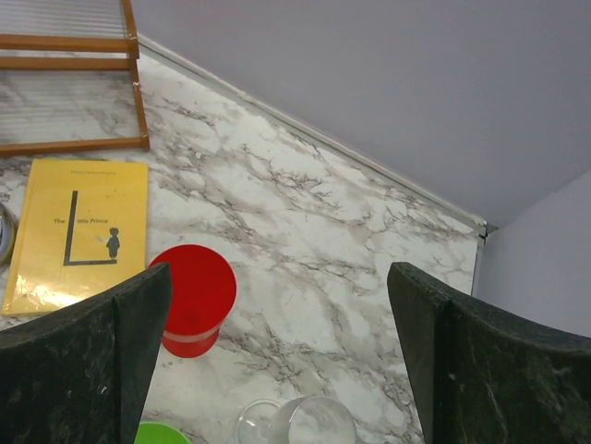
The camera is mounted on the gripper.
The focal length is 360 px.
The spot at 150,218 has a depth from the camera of 516 millimeters.
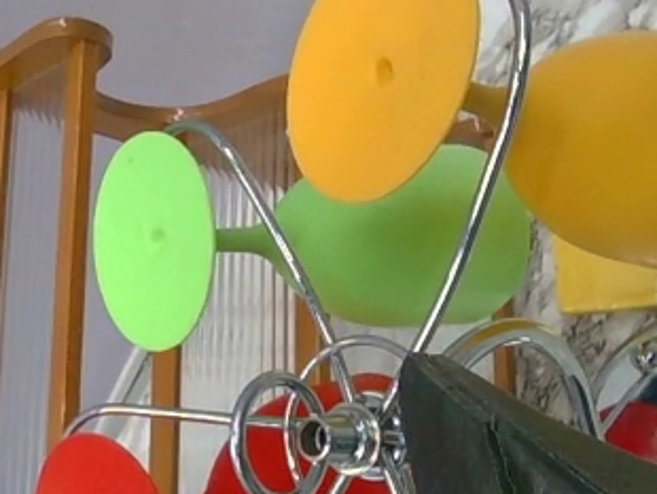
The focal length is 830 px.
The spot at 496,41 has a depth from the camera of 608 millimeters.
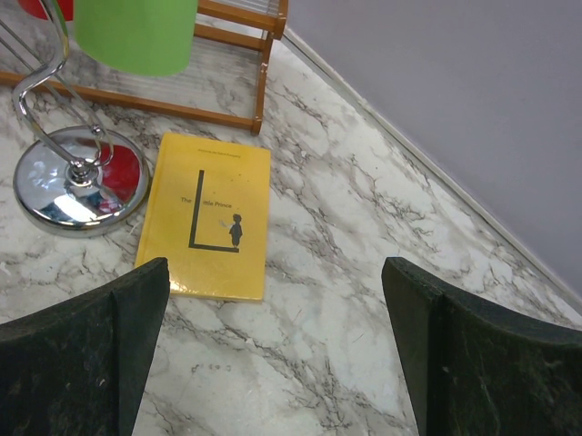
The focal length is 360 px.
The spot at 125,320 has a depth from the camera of 108 millimeters.
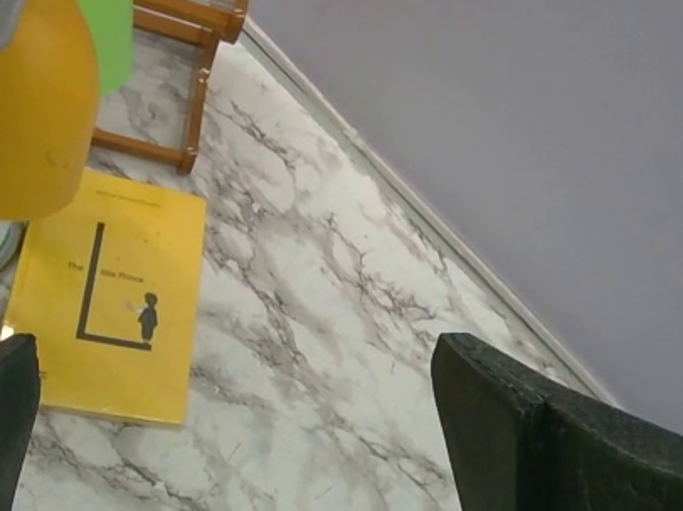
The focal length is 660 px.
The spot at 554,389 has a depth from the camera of 111 millimeters.
